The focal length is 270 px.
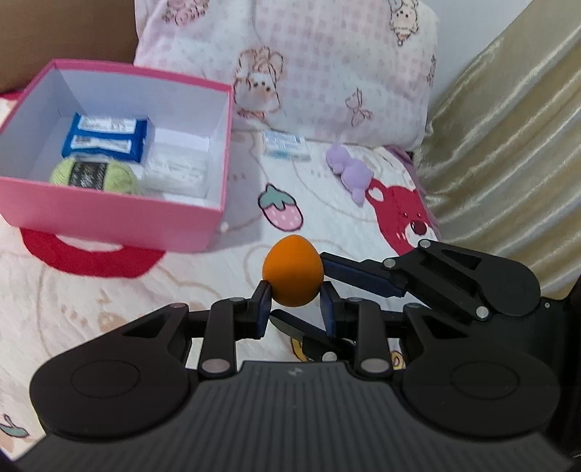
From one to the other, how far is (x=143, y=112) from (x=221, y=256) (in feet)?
0.81

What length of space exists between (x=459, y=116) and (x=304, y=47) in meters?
0.67

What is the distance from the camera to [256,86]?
0.40 m

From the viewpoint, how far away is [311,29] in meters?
0.38

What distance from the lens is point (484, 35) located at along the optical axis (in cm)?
56.1

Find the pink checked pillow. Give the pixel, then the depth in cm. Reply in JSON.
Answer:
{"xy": [309, 65], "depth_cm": 41.6}

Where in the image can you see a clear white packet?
(178, 170)

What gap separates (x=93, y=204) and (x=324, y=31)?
44.0cm

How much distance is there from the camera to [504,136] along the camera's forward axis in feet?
2.10

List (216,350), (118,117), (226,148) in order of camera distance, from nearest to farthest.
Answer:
(216,350) → (226,148) → (118,117)

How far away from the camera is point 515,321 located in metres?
0.10

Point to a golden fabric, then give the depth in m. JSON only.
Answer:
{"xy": [508, 127], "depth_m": 0.619}

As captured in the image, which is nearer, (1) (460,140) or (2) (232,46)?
(2) (232,46)

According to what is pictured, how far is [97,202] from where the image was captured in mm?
196

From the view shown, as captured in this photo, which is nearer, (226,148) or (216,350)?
(216,350)

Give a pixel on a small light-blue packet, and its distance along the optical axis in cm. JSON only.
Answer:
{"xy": [286, 145], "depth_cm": 44.3}

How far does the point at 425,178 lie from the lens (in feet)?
3.03

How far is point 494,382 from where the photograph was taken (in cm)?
4.4

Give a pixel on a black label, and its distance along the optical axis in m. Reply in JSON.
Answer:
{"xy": [92, 176], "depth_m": 0.217}

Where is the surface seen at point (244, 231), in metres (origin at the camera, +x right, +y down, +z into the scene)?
(-0.064, 0.009, 0.358)

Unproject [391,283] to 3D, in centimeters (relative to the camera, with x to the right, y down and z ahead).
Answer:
(5.5, 3.3, 14.3)

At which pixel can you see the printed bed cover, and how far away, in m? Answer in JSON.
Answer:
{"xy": [108, 290], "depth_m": 0.235}

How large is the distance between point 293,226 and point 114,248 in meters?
0.25
